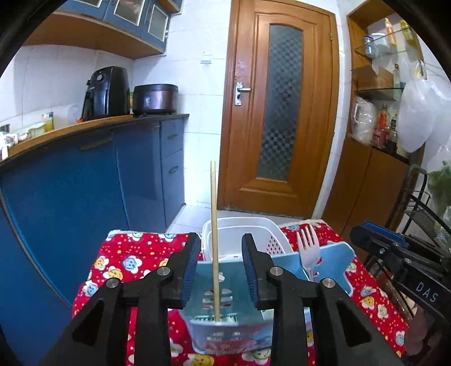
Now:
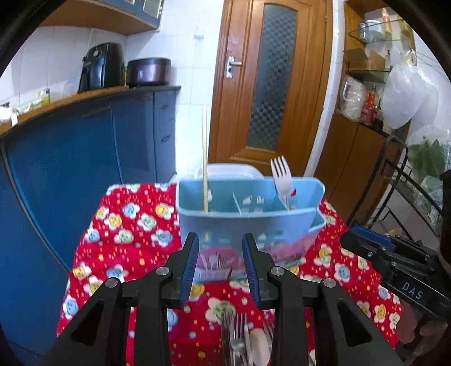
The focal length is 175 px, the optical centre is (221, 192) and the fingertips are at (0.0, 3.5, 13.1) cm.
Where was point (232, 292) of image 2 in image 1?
[244, 364]
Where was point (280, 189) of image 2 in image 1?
[305, 261]
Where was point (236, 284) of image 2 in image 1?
[249, 356]
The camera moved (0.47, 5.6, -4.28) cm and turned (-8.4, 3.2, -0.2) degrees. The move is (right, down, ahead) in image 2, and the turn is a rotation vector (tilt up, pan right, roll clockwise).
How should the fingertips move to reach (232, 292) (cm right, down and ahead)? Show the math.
In image 1: (244, 364)
Lens distortion: too large to triangulate
Depth ≈ 20.4 cm
Right of the camera ≈ 1.4 cm
Down from the camera ≈ 13.1 cm
From the fingertips = (right, down, depth) − fingertips = (1.4, 13.1, 20.4) − (0.0, 3.5, 13.1) = (1.4, 9.6, 7.3) cm
Between the fingers? no
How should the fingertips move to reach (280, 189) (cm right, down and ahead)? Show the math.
In image 1: (305, 261)
Lens distortion: too large to triangulate
Depth ≈ 22.0 cm
Right of the camera ≈ 7.7 cm
Down from the camera ≈ -0.5 cm
From the fingertips = (right, down, depth) − fingertips = (7.7, -0.5, 22.0) − (0.0, 3.5, 13.1) = (7.7, -4.0, 8.9) cm
Between the fingers? no
